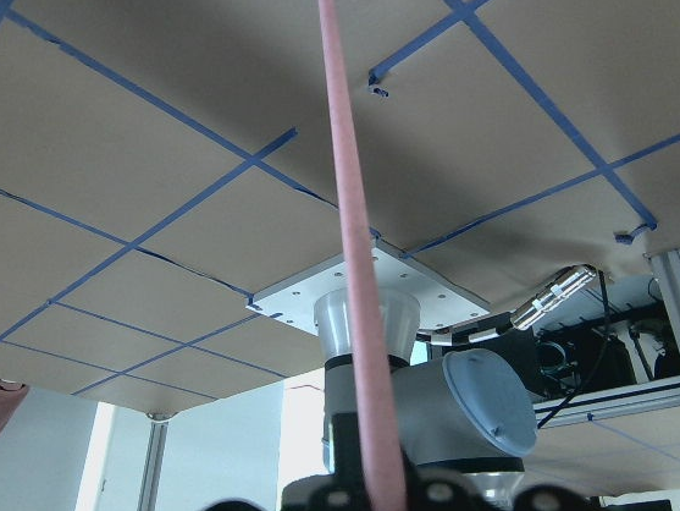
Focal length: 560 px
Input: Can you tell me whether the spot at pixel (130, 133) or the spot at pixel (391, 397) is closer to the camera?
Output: The spot at pixel (391, 397) is closer to the camera.
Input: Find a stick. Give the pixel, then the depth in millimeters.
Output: (350, 230), 164 mm
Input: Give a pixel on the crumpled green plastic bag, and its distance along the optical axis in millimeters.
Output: I can't answer that: there isn't a crumpled green plastic bag in the photo.
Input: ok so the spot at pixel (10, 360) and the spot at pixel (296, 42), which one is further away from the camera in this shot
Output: That's the spot at pixel (10, 360).
